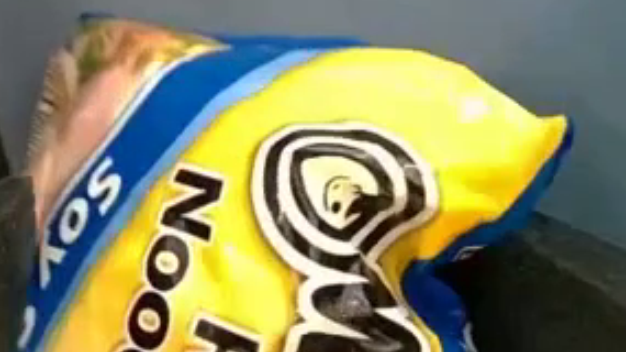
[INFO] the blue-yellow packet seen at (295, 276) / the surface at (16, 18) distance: 147 mm
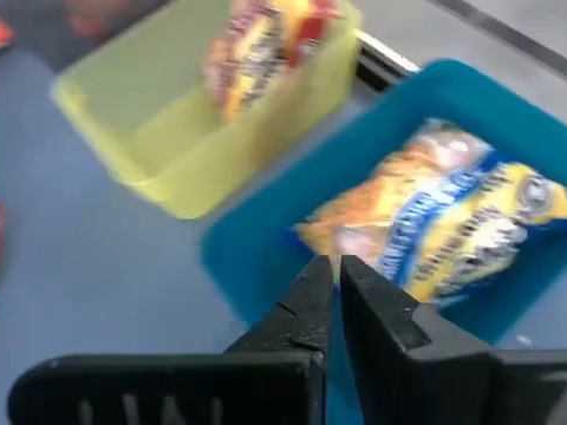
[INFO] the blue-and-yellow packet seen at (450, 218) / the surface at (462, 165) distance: 34 mm
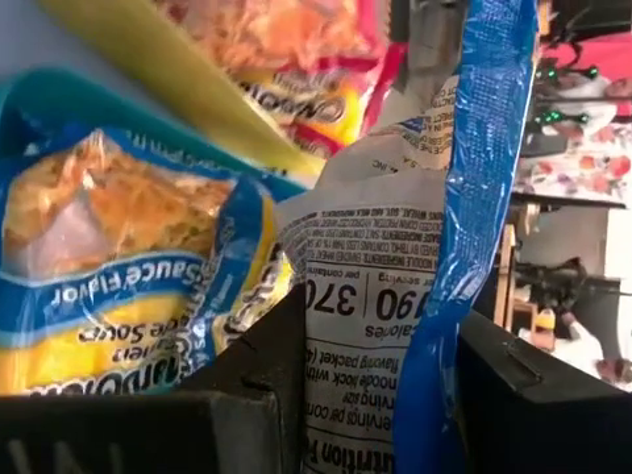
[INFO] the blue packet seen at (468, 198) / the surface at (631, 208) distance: 4635 mm
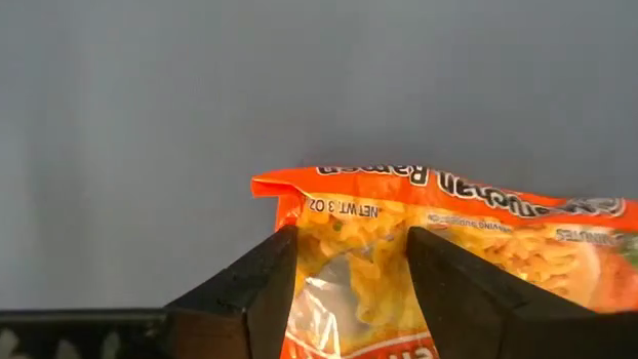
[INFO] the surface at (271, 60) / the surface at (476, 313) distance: 92 mm
